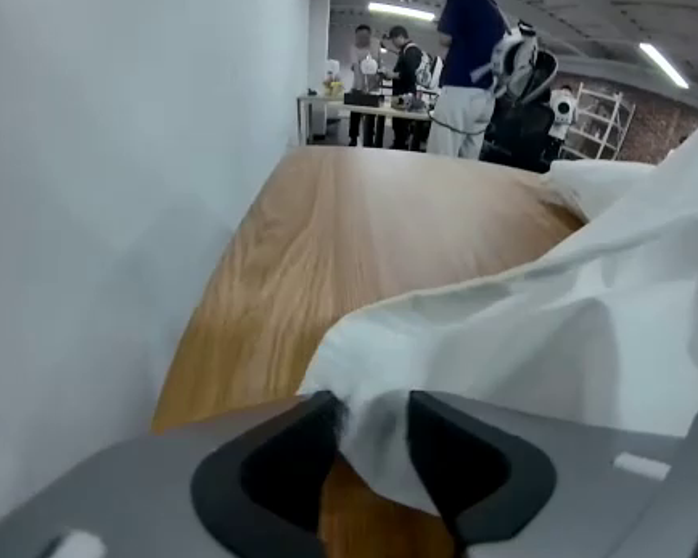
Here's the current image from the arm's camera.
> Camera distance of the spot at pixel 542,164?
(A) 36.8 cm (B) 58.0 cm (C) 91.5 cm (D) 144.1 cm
D
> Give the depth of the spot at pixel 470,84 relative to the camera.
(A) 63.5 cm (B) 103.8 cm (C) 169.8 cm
B
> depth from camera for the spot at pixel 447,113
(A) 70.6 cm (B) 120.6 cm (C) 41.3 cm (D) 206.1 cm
B
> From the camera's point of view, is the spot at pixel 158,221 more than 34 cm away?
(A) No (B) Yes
B
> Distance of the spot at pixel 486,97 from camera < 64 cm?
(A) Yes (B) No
B
